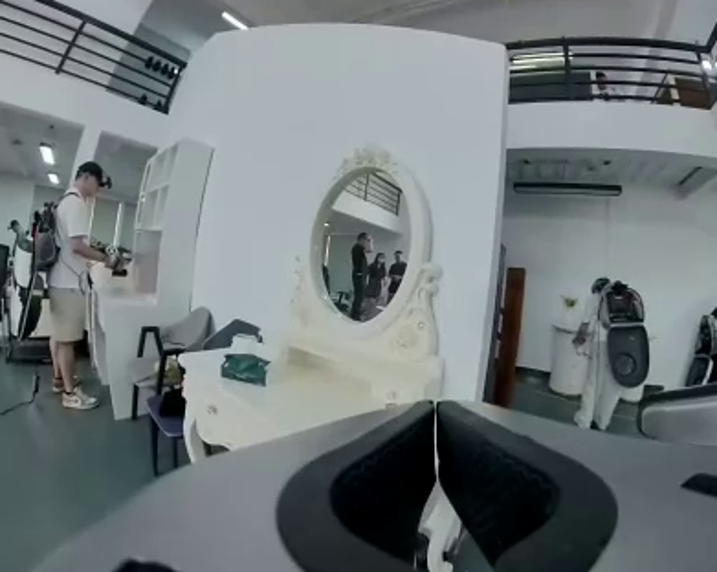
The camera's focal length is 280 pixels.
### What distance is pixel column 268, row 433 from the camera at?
65.7 cm

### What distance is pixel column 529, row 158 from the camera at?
226.4 cm

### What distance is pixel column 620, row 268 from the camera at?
227.7 cm

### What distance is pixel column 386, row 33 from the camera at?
101.3 cm

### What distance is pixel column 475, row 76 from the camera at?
76.1 cm

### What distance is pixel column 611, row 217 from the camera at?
233.9 cm

